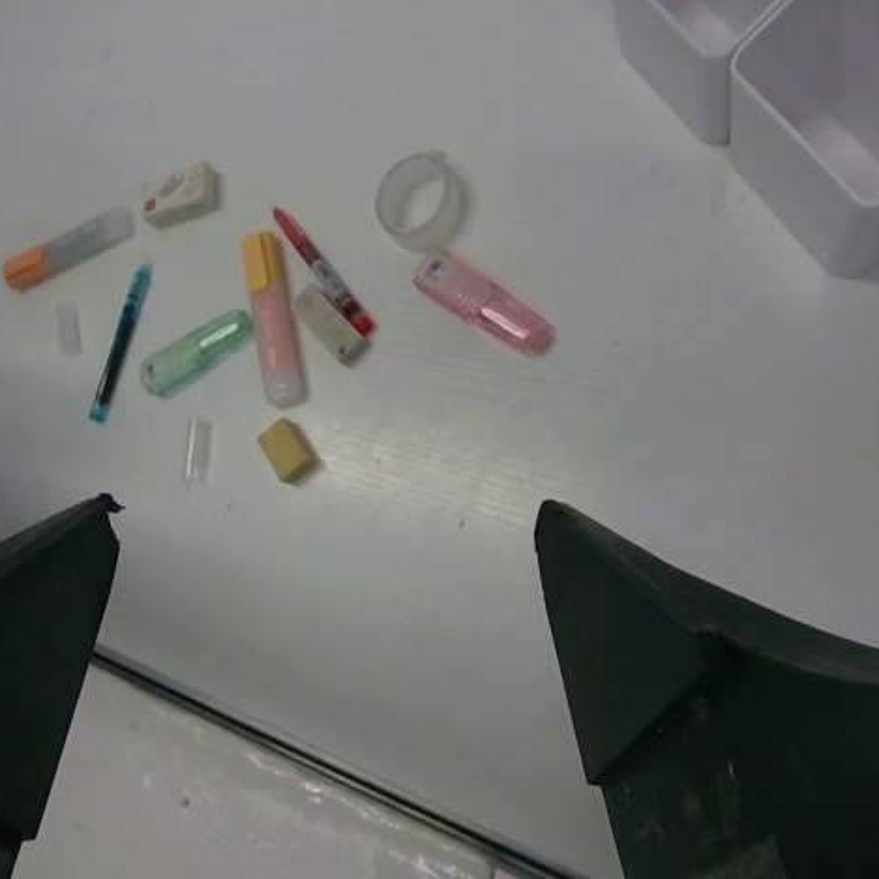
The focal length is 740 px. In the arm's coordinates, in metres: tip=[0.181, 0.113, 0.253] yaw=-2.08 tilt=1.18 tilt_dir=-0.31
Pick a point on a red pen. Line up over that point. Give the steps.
Red pen: pixel (321, 268)
Going straight down, the gripper lands at: (557, 580)
Error right in the picture ≈ -0.127 m
Error up in the picture ≈ 0.190 m
Picture right, in the arm's axes = (cos(yaw), sin(yaw)) = (cos(-2.08), sin(-2.08)) = (-0.487, -0.873)
Picture up, in the arm's axes = (-sin(yaw), cos(yaw)) = (0.873, -0.487)
Move = error right × picture right + error up × picture up = -0.127 × (-0.487, -0.873) + 0.190 × (0.873, -0.487) = (0.228, 0.018) m
Target = tip + move = (0.181, 0.113) + (0.228, 0.018) = (0.409, 0.131) m
Length of the move = √(0.228² + 0.018²) = 0.229 m
Lined up to begin with (within 0.02 m)? 0.229 ≥ 0.02, so no
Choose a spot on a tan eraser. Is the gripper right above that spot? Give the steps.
Tan eraser: pixel (283, 450)
Going straight down, the gripper lands at: (557, 580)
Error right in the picture ≈ -0.149 m
Error up in the picture ≈ 0.077 m
Picture right, in the arm's axes = (cos(yaw), sin(yaw)) = (cos(-2.08), sin(-2.08)) = (-0.487, -0.873)
Picture up, in the arm's axes = (-sin(yaw), cos(yaw)) = (0.873, -0.487)
Move = error right × picture right + error up × picture up = -0.149 × (-0.487, -0.873) + 0.077 × (0.873, -0.487) = (0.140, 0.093) m
Target = tip + move = (0.181, 0.113) + (0.140, 0.093) = (0.321, 0.206) m
Length of the move = √(0.140² + 0.093²) = 0.168 m
Lined up (within 0.02 m)? 0.168 ≥ 0.02, so no
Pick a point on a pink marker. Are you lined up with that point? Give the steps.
Pink marker: pixel (484, 304)
Going straight down, the gripper lands at: (557, 580)
Error right in the picture ≈ -0.027 m
Error up in the picture ≈ 0.147 m
Picture right, in the arm's axes = (cos(yaw), sin(yaw)) = (cos(-2.08), sin(-2.08)) = (-0.487, -0.873)
Picture up, in the arm's axes = (-sin(yaw), cos(yaw)) = (0.873, -0.487)
Move = error right × picture right + error up × picture up = -0.027 × (-0.487, -0.873) + 0.147 × (0.873, -0.487) = (0.141, -0.048) m
Target = tip + move = (0.181, 0.113) + (0.141, -0.048) = (0.322, 0.065) m
Length of the move = √(0.141² + (-0.048)²) = 0.149 m
Lined up (within 0.02 m)? 0.149 ≥ 0.02, so no
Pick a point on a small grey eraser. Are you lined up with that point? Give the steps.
Small grey eraser: pixel (332, 325)
Going straight down, the gripper lands at: (557, 580)
Error right in the picture ≈ -0.118 m
Error up in the picture ≈ 0.150 m
Picture right, in the arm's axes = (cos(yaw), sin(yaw)) = (cos(-2.08), sin(-2.08)) = (-0.487, -0.873)
Picture up, in the arm's axes = (-sin(yaw), cos(yaw)) = (0.873, -0.487)
Move = error right × picture right + error up × picture up = -0.118 × (-0.487, -0.873) + 0.150 × (0.873, -0.487) = (0.188, 0.030) m
Target = tip + move = (0.181, 0.113) + (0.188, 0.030) = (0.369, 0.143) m
Length of the move = √(0.188² + 0.030²) = 0.190 m
Lined up (within 0.02 m)? 0.190 ≥ 0.02, so no
